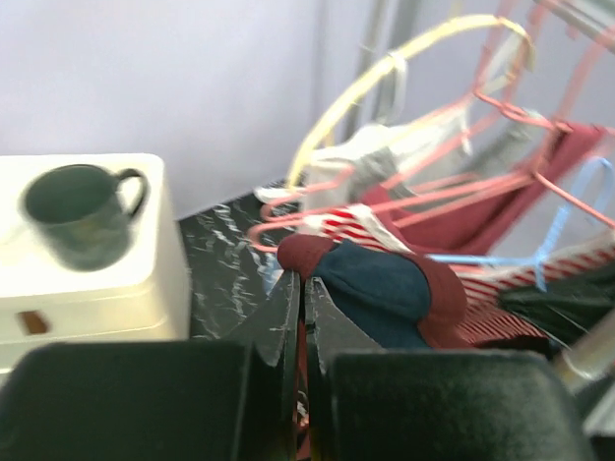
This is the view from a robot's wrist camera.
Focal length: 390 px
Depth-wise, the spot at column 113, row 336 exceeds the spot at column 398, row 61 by twelve centimetres.
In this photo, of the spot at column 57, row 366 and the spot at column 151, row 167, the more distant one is the spot at column 151, row 167.
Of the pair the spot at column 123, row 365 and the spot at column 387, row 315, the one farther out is the spot at column 387, row 315.
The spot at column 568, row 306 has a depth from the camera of thirty centimetres.
